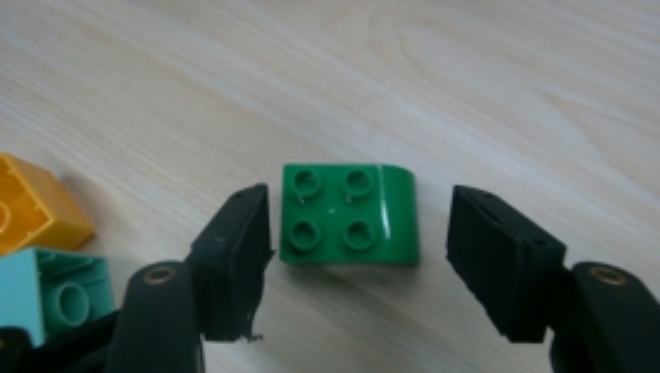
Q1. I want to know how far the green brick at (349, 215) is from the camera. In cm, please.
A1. By my estimate, the green brick at (349, 215) is 11.2 cm from the camera.

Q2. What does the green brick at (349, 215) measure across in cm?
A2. The width of the green brick at (349, 215) is 3.2 cm.

